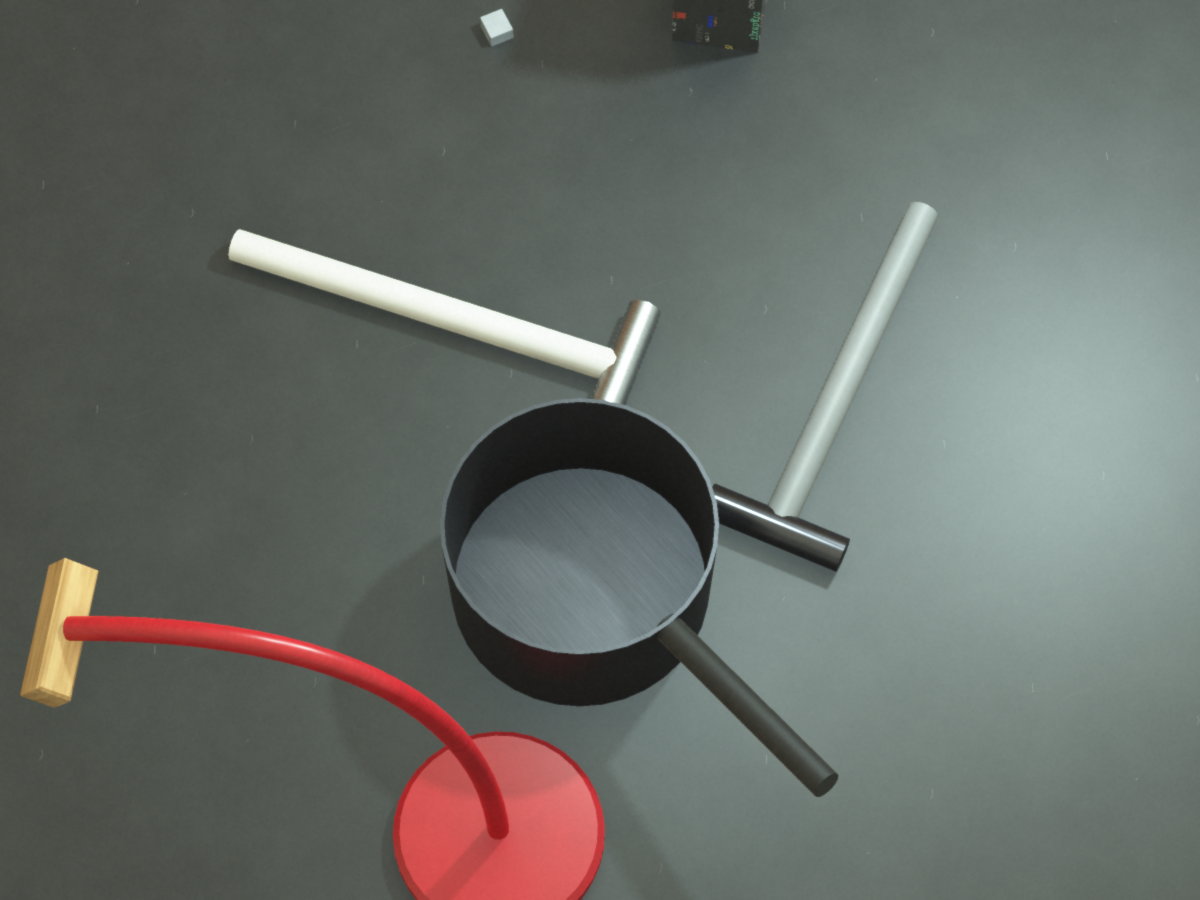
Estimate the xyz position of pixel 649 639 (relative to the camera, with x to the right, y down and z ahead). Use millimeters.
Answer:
(35, 134, 2218)

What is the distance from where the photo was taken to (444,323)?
7.958 feet

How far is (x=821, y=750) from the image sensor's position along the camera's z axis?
7.542 feet

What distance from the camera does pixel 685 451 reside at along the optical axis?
227.7 cm

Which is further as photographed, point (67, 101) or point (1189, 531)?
point (67, 101)

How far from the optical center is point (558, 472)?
2388 millimetres

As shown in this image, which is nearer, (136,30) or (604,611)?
(604,611)

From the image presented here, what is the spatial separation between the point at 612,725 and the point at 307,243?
1.538 ft

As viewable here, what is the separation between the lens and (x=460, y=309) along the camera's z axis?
242.2 centimetres

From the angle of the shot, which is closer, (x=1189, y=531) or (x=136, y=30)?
(x=1189, y=531)

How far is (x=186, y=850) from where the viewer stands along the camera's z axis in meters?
2.266

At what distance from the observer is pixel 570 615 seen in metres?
2.339

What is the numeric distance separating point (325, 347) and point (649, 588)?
323mm

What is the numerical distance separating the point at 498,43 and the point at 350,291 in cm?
26.3

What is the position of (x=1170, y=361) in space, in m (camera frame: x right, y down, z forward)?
(0.442, -0.069, 2.433)

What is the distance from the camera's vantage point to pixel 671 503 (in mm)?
2374

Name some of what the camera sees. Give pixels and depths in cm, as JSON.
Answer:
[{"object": "hammer", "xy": [830, 412], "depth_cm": 238.6}]

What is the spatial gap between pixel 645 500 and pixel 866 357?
20.5cm
